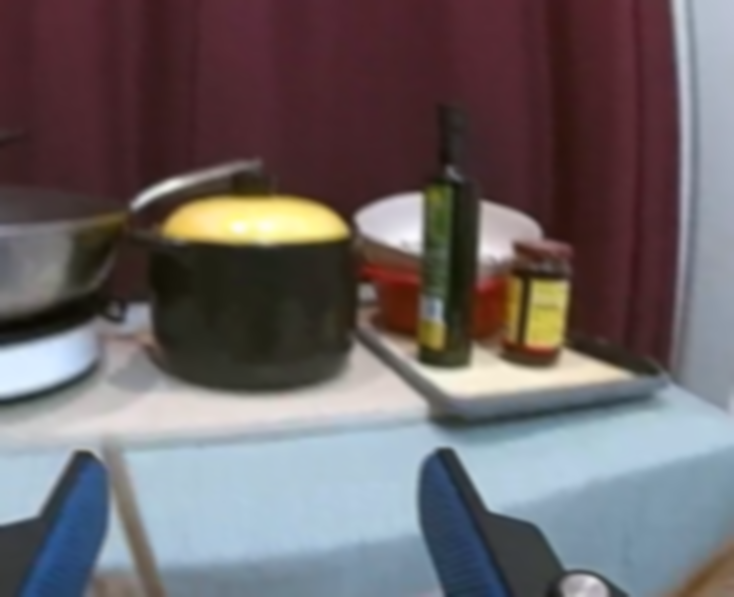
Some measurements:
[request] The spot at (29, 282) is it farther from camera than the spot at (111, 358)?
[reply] No.
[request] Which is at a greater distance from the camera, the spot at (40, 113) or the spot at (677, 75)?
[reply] Looks like the spot at (677, 75).
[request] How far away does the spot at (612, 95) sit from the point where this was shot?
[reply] Somewhere near 92.5 cm.
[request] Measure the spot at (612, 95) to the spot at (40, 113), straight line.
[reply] Somewhere around 84.9 cm.
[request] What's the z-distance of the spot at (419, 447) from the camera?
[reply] Somewhere near 56.6 cm.
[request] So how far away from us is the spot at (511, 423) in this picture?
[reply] 60.2 cm or so.
